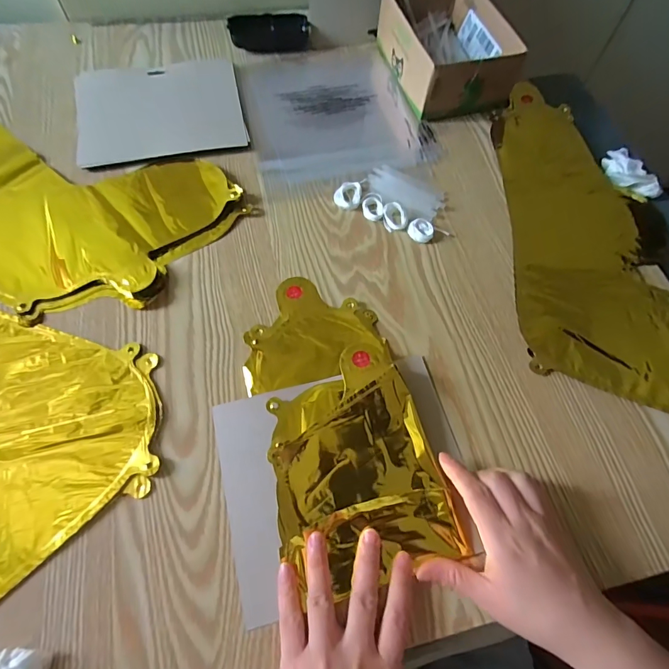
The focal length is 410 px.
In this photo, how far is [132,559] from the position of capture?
0.992 ft

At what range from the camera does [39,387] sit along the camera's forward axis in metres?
0.35

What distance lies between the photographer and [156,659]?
0.907ft

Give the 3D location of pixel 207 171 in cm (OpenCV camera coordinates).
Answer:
(-14.6, -18.7, 46.9)

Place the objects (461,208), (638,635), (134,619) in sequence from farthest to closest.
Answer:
1. (461,208)
2. (134,619)
3. (638,635)

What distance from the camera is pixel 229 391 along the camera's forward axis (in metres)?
0.36

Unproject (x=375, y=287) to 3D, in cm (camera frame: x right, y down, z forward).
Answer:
(4.1, -4.8, 41.6)

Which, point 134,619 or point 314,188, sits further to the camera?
point 314,188

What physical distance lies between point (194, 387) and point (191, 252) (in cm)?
15.2

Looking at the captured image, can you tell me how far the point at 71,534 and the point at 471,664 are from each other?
0.39 m

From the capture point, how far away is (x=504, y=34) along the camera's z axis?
52.4 cm

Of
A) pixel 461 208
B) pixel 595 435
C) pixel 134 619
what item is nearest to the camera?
pixel 134 619

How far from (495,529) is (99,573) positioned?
28.6 cm

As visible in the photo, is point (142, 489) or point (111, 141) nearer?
point (142, 489)

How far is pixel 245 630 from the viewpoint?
28.5 cm

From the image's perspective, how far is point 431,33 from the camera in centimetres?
57.1

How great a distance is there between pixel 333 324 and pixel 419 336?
8.4 centimetres

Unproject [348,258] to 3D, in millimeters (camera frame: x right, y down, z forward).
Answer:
(14, -81, 432)

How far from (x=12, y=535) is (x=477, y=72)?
653mm

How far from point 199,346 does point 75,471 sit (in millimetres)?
139

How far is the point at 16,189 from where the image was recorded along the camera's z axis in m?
0.46

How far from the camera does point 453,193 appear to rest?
47.9cm

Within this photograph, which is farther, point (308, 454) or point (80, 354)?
point (80, 354)
